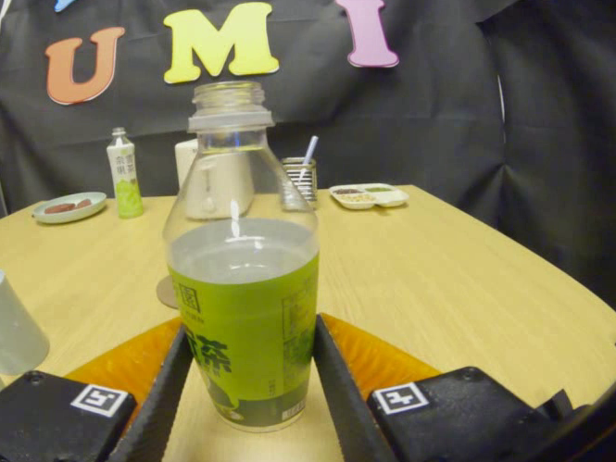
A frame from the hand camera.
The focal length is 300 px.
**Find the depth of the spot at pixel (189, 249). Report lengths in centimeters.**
roughly 9.7 centimeters

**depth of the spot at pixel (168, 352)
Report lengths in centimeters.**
roughly 10.2 centimeters

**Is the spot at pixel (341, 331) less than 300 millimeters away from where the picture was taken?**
yes

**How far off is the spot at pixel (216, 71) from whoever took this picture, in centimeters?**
roughly 69.1 centimeters

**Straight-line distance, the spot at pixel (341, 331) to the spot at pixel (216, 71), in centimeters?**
roughly 83.4 centimeters

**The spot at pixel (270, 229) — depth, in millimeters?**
roughly 100 millimeters

